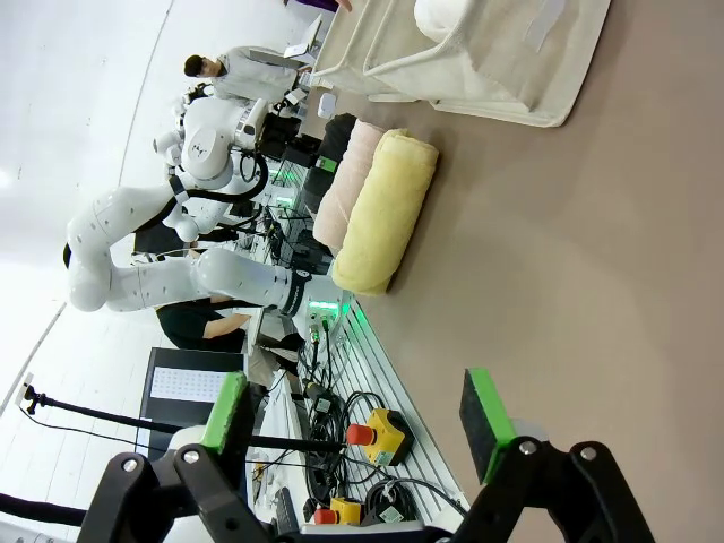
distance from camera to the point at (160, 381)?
around 1.24 meters
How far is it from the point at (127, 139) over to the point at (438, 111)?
around 4.68 meters
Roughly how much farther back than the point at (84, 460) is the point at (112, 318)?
around 1.44 meters
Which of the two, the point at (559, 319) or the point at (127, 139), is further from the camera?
the point at (127, 139)
